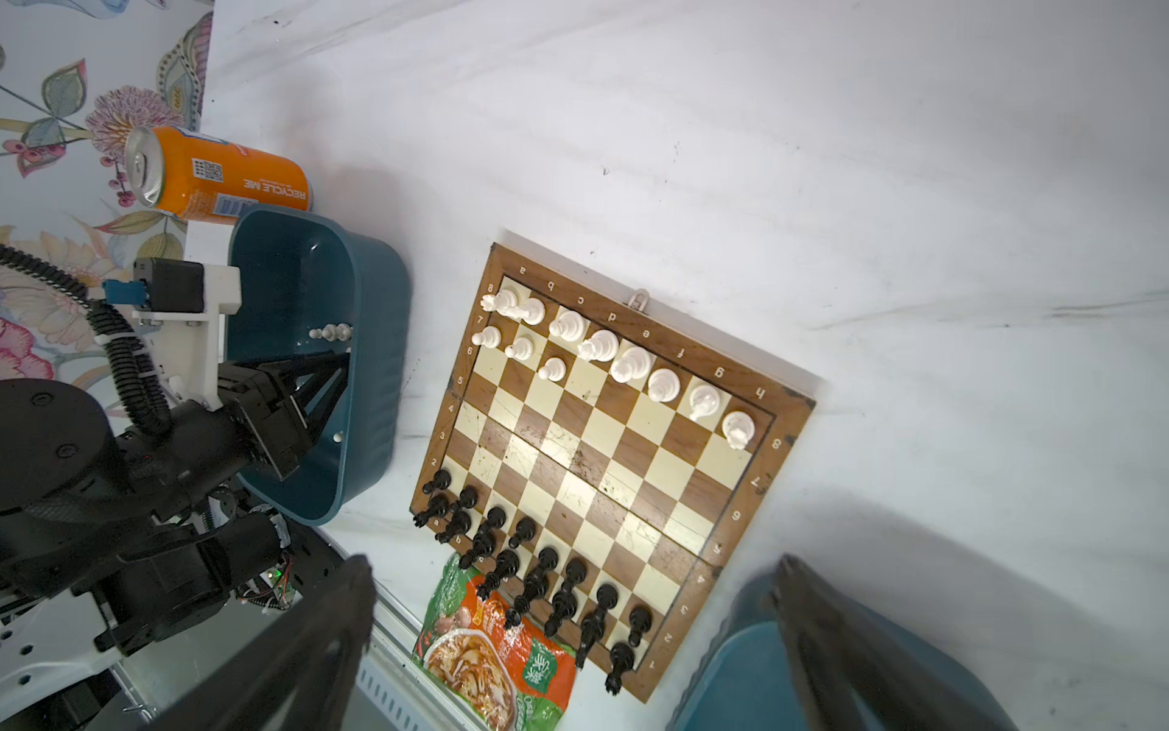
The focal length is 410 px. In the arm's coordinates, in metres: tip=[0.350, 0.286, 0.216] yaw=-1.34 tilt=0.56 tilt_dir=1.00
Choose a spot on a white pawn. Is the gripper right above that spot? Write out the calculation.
White pawn: at (489, 339)
Spot straight below the gripper: (681, 406)
Error right in the image ≈ -0.142 m
Error up in the image ≈ 0.038 m
Image right, in the arm's axes = (cos(yaw), sin(yaw)) = (cos(-1.34), sin(-1.34)) = (0.229, -0.973)
Image up, in the arm's axes = (-sin(yaw), cos(yaw)) = (0.973, 0.229)
Move = error right · image right + error up · image up = -0.142 · (0.229, -0.973) + 0.038 · (0.973, 0.229) = (0.004, 0.147) m
Target = tip + move = (0.350, 0.286) + (0.004, 0.147) = (0.354, 0.433) m
Distance to move = √(0.004² + 0.147²) = 0.147 m
Lined up (within 0.02 m)? 0.147 ≥ 0.02, so no
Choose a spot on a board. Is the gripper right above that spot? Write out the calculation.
Board: at (635, 488)
Spot straight below the gripper: (681, 406)
Error right in the image ≈ -0.030 m
Error up in the image ≈ -0.058 m
Image right, in the arm's axes = (cos(yaw), sin(yaw)) = (cos(-1.34), sin(-1.34)) = (0.229, -0.973)
Image up, in the arm's axes = (-sin(yaw), cos(yaw)) = (0.973, 0.229)
Move = error right · image right + error up · image up = -0.030 · (0.229, -0.973) + (-0.058) · (0.973, 0.229) = (-0.063, 0.016) m
Target = tip + move = (0.350, 0.286) + (-0.063, 0.016) = (0.287, 0.302) m
Distance to move = √((-0.063)² + 0.016²) = 0.065 m
Lined up (within 0.02 m)? 0.065 ≥ 0.02, so no
